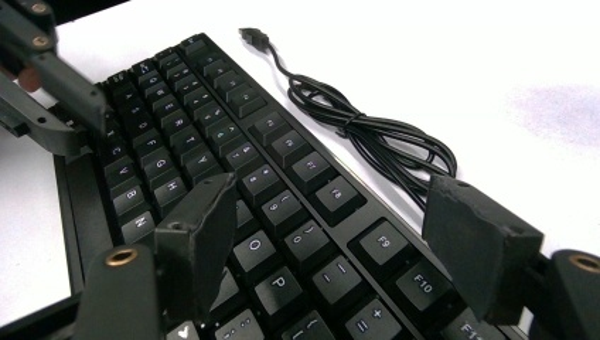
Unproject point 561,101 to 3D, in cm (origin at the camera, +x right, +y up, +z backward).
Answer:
(14.3, 3.8, -16.6)

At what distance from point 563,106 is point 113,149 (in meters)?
0.249

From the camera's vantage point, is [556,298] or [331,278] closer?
[556,298]

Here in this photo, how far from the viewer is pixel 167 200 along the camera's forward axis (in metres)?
0.144

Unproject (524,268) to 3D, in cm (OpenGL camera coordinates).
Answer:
(4.6, -2.0, -6.3)

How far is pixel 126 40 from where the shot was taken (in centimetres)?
29.6

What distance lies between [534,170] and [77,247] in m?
0.218

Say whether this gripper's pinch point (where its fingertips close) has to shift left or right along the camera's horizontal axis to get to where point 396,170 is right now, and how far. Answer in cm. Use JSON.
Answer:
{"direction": "right", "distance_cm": 3.8}

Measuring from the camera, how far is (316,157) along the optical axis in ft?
0.467

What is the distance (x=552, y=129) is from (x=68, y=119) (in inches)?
11.14

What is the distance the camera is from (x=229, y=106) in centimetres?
18.1

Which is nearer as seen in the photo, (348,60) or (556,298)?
(556,298)

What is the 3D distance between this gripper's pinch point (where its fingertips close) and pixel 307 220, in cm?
2.0

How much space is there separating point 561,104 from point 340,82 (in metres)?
0.124

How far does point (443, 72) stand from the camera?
0.643 feet

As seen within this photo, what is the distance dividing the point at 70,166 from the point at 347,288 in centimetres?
16.8

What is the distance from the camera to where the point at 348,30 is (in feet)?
0.803

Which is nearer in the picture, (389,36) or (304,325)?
(304,325)

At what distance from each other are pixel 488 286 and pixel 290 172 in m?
0.091

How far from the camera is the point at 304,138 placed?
0.154 meters

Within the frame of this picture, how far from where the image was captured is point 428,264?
0.347ft

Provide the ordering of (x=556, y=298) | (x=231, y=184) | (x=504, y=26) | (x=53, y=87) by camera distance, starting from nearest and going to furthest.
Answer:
1. (x=556, y=298)
2. (x=231, y=184)
3. (x=53, y=87)
4. (x=504, y=26)

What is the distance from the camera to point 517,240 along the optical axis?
0.061 meters

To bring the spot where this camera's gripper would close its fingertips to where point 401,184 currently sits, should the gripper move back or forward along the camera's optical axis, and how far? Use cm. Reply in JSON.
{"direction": "forward", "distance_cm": 3.2}

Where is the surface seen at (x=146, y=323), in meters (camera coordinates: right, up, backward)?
(-0.024, -0.024, -0.047)

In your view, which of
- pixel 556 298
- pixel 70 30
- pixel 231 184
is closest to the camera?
pixel 556 298

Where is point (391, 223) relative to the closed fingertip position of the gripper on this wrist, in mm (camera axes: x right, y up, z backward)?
(27, -12, -6)
